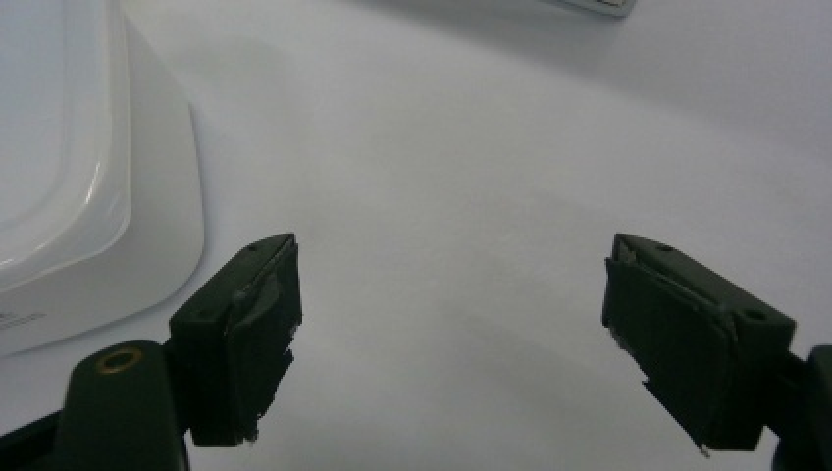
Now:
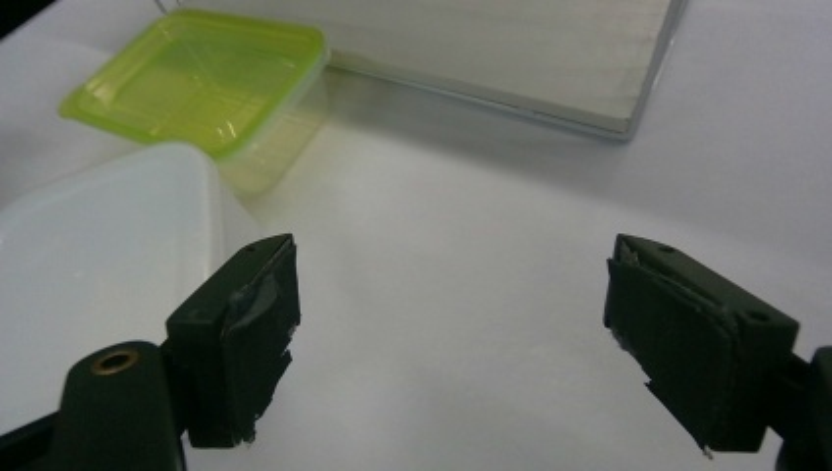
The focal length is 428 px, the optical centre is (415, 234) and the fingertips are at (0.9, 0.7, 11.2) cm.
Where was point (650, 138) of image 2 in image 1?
[647, 16]
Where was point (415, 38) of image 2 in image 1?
out of view
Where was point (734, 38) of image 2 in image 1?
out of view
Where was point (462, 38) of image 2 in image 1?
out of view
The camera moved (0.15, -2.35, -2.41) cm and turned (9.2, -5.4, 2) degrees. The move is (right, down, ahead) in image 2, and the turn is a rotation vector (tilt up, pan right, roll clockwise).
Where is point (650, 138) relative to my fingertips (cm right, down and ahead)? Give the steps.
Same point in image 1: (647, 16)
Lens distortion: small
Corrected for the turn = (647, 16) rotated by (-9.2, 5.4, -2) degrees = (677, 79)
Shift in y = 79 - 138 = -59 px
Pixels from centre = 79 - 234 = -155 px
Depth = (focal length * move down - pixels from centre * move ahead) / shift = (428 * (-2.35) - (-155) * (-2.41)) / (-59) = (-1005.8 - 373.55) / (-59) = -1379.35 / (-59) = 23.4 cm
Right of the camera ~ 13.0 cm
Down from the camera ~ -5.3 cm
From the fingertips = (right, down, depth) - fingertips = (13.0, -5.3, 23.4) - (0.9, 0.7, 11.2) = (12.1, -6.0, 12.2) cm
Between the fingers? no
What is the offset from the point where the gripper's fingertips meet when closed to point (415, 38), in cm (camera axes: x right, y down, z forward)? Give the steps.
Same point in image 1: out of view, so can't triangulate
Depth ~ 29.1 cm
Right of the camera ~ 0.0 cm
Down from the camera ~ -13.5 cm
From the fingertips = (right, down, depth) - fingertips = (0.0, -13.5, 29.1) - (0.9, 0.7, 11.2) = (-0.9, -14.2, 17.9) cm
Between the fingers? no
